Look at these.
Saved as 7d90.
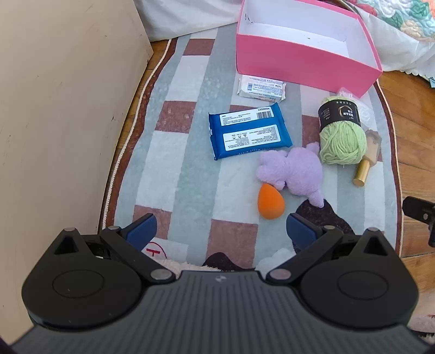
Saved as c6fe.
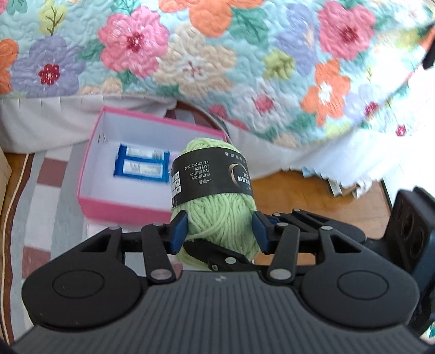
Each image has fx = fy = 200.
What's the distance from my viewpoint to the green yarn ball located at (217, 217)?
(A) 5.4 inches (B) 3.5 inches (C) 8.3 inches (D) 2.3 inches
A
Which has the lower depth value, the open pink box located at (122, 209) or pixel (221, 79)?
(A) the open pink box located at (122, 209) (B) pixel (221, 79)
A
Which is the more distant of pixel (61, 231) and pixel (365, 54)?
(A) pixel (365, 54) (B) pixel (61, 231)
A
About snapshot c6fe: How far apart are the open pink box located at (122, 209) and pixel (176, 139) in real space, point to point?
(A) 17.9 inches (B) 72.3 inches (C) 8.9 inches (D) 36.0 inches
C
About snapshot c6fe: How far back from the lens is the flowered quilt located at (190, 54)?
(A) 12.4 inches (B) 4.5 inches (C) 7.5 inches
A
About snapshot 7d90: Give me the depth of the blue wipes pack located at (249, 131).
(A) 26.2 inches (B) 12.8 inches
B
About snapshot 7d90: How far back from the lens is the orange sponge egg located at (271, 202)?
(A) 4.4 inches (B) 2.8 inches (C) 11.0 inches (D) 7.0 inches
C
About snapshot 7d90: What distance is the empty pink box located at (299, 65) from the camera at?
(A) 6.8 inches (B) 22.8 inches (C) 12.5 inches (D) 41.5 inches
C
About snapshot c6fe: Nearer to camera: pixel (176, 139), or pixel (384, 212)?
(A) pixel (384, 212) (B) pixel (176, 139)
B
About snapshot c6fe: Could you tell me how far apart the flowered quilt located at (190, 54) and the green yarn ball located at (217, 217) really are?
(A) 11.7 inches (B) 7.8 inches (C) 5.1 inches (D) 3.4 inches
A
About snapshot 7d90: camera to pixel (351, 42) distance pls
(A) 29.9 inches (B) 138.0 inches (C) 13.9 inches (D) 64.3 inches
C
